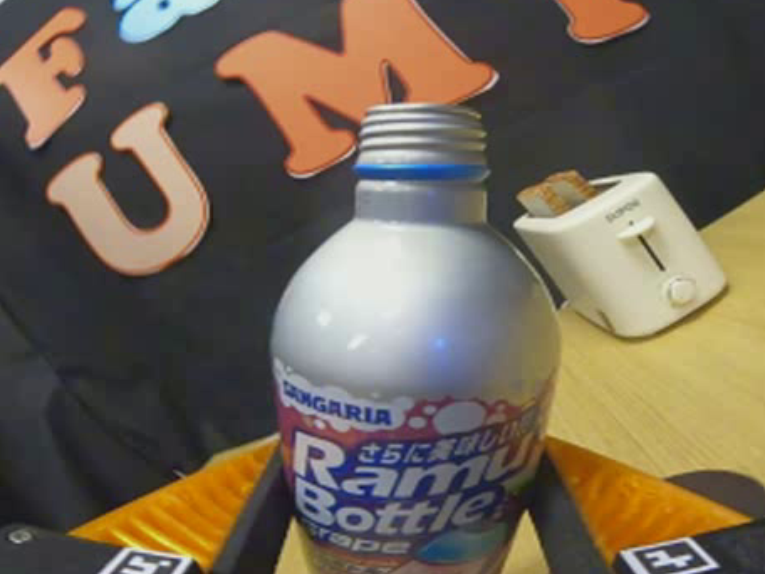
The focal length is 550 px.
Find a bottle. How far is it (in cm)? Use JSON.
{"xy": [415, 334], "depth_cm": 10.2}
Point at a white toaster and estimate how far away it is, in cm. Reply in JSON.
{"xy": [623, 254], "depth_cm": 48.7}
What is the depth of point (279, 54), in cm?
82.9
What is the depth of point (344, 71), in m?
0.823
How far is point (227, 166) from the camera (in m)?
0.874
